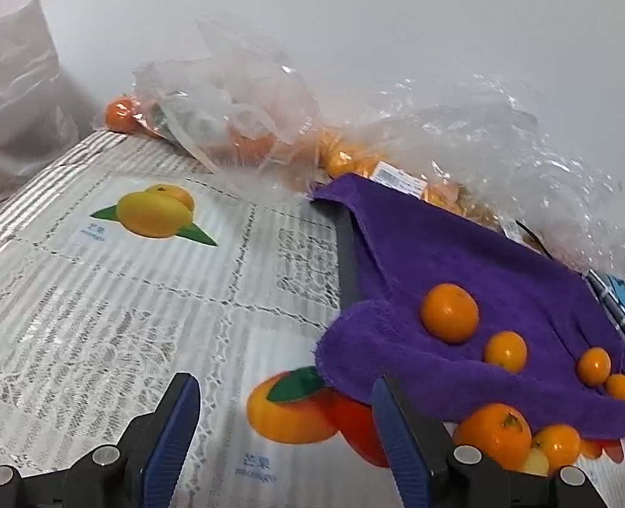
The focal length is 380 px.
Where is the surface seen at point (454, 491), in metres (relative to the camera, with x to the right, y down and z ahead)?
(0.032, 0.050, 0.066)

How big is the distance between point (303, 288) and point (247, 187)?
0.126 m

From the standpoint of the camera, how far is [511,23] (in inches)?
15.32

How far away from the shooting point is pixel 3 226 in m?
0.184

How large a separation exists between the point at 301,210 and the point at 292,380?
0.178 metres

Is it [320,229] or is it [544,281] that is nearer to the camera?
[320,229]

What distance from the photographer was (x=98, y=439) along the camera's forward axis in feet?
0.387

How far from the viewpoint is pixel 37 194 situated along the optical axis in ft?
0.722

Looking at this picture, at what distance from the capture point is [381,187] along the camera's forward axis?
0.337m

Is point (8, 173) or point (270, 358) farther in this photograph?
point (8, 173)

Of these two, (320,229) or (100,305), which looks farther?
(320,229)

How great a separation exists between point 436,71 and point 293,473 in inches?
18.55

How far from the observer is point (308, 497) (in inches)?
5.17

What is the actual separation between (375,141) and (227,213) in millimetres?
227

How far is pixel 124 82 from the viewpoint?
1.401ft

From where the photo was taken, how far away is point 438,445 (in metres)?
0.077

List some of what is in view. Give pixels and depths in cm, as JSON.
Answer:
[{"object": "towel tray", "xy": [416, 252], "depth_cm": 33.0}]

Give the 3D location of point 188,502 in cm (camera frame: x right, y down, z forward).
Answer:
(-4.5, 9.1, 11.3)
